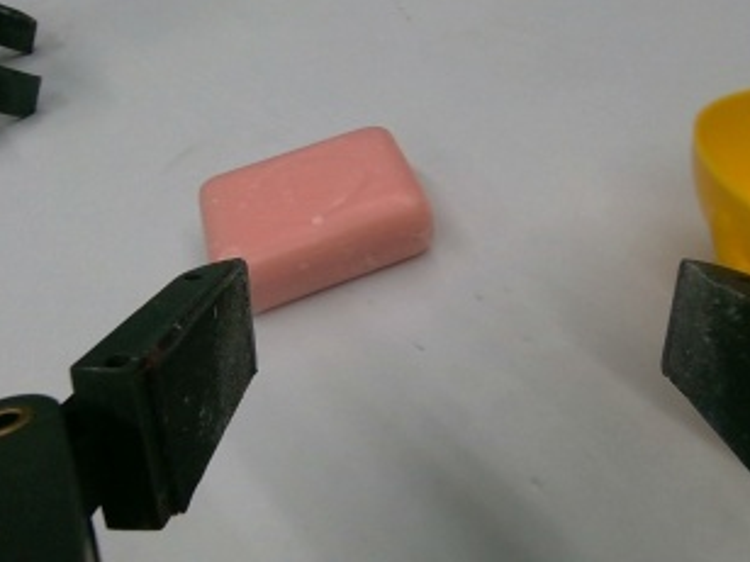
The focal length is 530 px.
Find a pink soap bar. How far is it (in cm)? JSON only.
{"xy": [317, 212], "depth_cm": 17.8}
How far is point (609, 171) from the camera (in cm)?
21.5
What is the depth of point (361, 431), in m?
0.161
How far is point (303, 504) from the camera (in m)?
0.149
